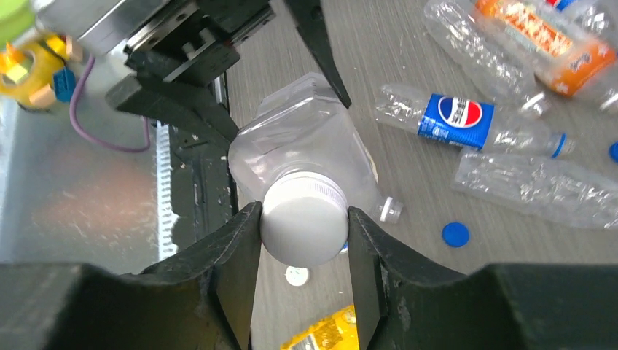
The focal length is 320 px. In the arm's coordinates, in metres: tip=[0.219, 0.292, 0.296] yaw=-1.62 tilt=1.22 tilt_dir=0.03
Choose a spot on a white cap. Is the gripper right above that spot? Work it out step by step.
White cap: at (303, 224)
Going straight down, the gripper lands at: (304, 211)
Gap right in the picture ≈ 0.003 m
Gap up in the picture ≈ -0.009 m
Picture right, in the arm's axes = (cos(yaw), sin(yaw)) = (cos(-1.62), sin(-1.62)) = (-0.049, -0.999)
Picture up, in the arm's axes = (-sin(yaw), cos(yaw)) = (0.999, -0.049)
Move = gap right · picture right + gap up · picture up = 0.003 · (-0.049, -0.999) + (-0.009) · (0.999, -0.049) = (-0.009, -0.003) m
Target = tip + move = (0.219, 0.292) + (-0.009, -0.003) = (0.210, 0.289) m
Length of the move = √((-0.009)² + (-0.003)²) = 0.009 m
Lined up (within 0.02 m)? 0.009 < 0.02, so yes
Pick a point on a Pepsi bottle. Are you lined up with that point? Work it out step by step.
Pepsi bottle: at (466, 123)
Going straight down, the gripper lands at: (304, 211)
Gap right in the picture ≈ 0.144 m
Gap up in the picture ≈ 0.148 m
Picture right, in the arm's axes = (cos(yaw), sin(yaw)) = (cos(-1.62), sin(-1.62)) = (-0.049, -0.999)
Picture up, in the arm's axes = (-sin(yaw), cos(yaw)) = (0.999, -0.049)
Move = gap right · picture right + gap up · picture up = 0.144 · (-0.049, -0.999) + 0.148 · (0.999, -0.049) = (0.141, -0.151) m
Target = tip + move = (0.219, 0.292) + (0.141, -0.151) = (0.360, 0.141) m
Length of the move = √(0.141² + (-0.151)²) = 0.207 m
Lined up (within 0.02 m)? 0.207 ≥ 0.02, so no
